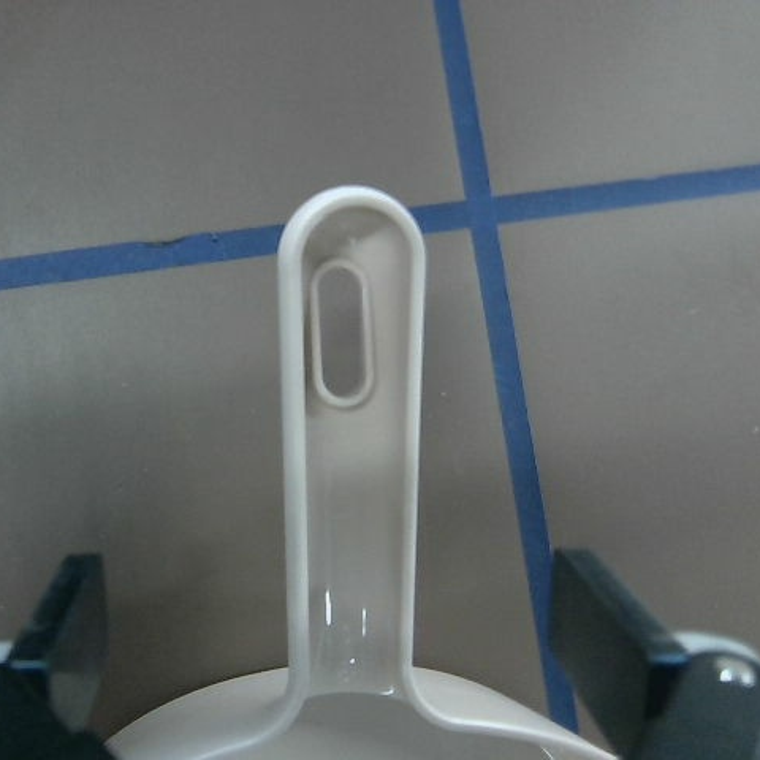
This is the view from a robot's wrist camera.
> From where this photo was taken, how far away is the dustpan?
244 millimeters.
> Is the dustpan found on the right side of the jaws from the camera's view? True or false?
True.
